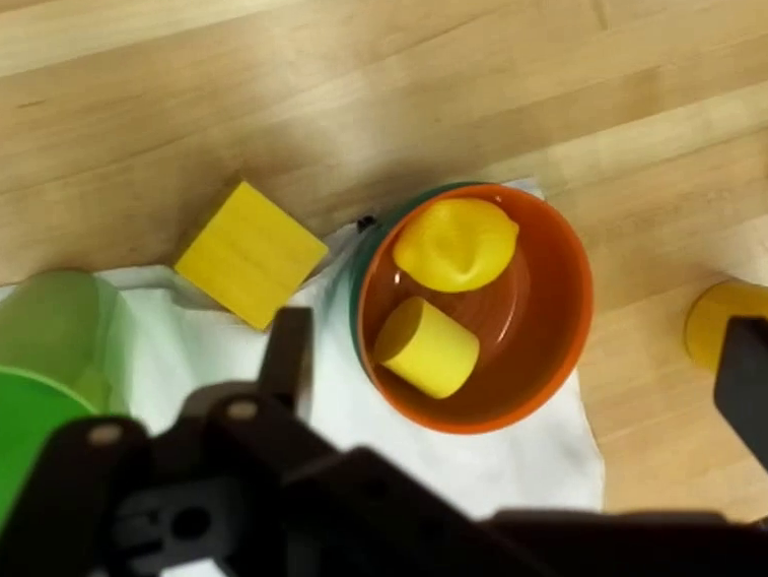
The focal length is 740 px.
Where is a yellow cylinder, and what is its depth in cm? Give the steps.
Location: (434, 354)
Edges: (386, 321), (468, 376)
Size in the image = sqrt((468 - 386)^2 + (376 - 321)^2) = 99 px
Real size ≈ 5.0 cm
Distance = focal length * real size / size in the image = 740 * 5.0 / 99 = 37.4 cm
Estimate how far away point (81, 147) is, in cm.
36.3
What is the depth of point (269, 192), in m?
0.388
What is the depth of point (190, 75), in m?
0.368
